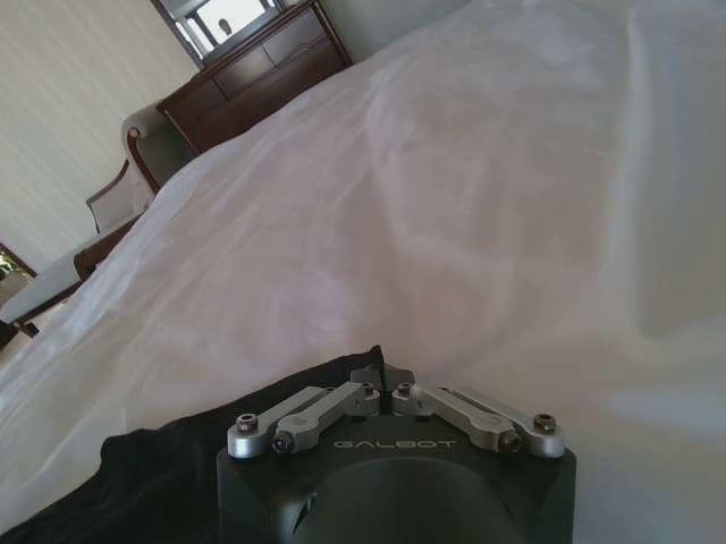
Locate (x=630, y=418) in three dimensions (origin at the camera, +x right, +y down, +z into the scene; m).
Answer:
(0.085, 0.045, 0.138)

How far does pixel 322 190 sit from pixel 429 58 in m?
0.32

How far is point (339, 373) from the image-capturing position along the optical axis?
23.6 cm

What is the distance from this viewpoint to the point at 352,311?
0.29 meters

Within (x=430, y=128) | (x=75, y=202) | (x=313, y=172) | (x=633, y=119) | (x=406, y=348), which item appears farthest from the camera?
(x=75, y=202)

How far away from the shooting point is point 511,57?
18.44 inches

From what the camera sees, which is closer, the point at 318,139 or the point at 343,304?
the point at 343,304

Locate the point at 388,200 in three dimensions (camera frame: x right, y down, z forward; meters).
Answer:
(0.026, -0.065, 0.375)

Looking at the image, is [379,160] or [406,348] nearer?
[406,348]

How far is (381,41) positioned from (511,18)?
2.64 metres

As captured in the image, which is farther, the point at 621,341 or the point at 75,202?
the point at 75,202

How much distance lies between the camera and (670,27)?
0.34 m

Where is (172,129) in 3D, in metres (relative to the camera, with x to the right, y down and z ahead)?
(-1.232, -0.981, 2.948)

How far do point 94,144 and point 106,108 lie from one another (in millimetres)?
304

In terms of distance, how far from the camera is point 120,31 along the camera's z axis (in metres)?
2.89

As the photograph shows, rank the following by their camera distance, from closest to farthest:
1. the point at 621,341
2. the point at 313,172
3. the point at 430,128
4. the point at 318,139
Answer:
the point at 621,341, the point at 430,128, the point at 313,172, the point at 318,139

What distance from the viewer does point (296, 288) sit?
34.2 centimetres

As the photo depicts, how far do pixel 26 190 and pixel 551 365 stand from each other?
14.077 feet

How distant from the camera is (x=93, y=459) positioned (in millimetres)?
303

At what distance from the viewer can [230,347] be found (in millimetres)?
325

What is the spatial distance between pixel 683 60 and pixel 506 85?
0.15 metres

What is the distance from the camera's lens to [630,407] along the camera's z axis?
0.462ft

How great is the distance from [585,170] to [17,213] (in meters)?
4.40
